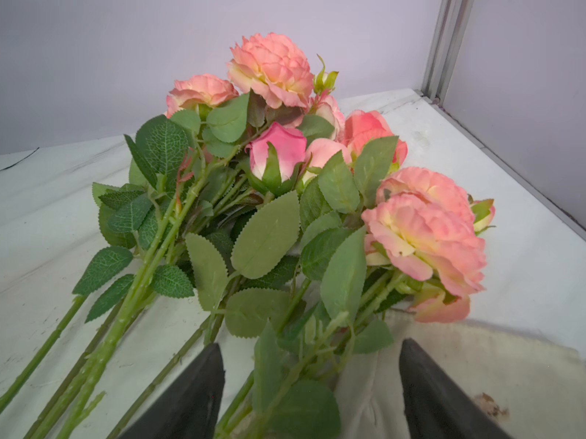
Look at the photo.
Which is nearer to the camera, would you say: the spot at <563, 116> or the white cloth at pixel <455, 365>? The white cloth at pixel <455, 365>.
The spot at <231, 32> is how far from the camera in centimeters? 35.9 centimeters.
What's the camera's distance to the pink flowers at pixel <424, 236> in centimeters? 12.7 centimeters.
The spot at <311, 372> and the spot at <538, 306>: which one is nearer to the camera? The spot at <311, 372>.
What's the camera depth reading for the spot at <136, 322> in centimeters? 19.4 centimeters.
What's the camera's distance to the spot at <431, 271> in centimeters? 12.5 centimeters.
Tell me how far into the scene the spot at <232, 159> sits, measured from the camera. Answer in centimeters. 23.2 centimeters.
